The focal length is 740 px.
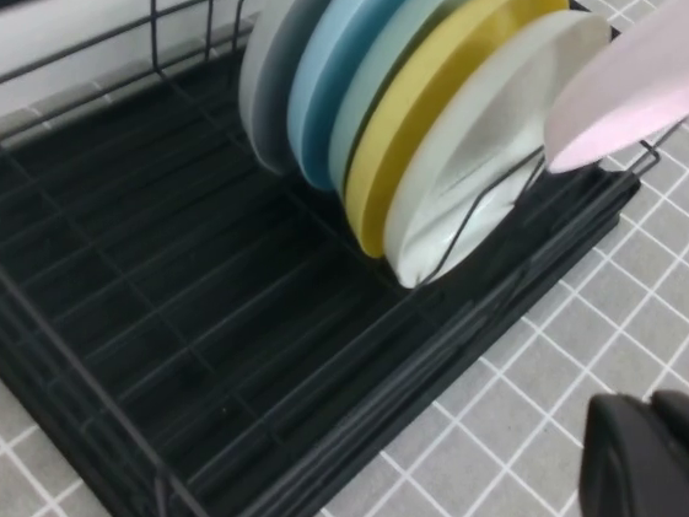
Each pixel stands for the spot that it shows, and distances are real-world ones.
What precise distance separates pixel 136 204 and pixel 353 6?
0.626ft

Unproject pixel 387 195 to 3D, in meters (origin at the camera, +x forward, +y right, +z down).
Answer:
(0.388, 0.023, -0.033)

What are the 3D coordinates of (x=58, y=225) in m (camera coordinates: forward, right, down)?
(0.451, -0.172, -0.020)

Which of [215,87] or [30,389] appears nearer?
[30,389]

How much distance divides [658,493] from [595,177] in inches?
20.11

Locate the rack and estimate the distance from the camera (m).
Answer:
(150, 324), 0.423 m

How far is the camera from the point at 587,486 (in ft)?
0.366

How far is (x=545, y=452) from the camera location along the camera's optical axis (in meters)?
0.440

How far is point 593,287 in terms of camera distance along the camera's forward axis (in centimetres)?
52.1

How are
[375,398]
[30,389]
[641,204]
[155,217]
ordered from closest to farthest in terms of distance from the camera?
[375,398] → [30,389] → [155,217] → [641,204]

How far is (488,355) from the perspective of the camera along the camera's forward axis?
0.473m

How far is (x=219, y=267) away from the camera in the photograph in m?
0.453

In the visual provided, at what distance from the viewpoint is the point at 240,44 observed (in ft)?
1.879

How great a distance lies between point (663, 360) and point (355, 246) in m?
0.220

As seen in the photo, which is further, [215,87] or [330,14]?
[215,87]

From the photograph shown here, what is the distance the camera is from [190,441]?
38.9 cm

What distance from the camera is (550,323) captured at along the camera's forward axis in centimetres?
49.6

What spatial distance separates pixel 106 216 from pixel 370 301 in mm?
171
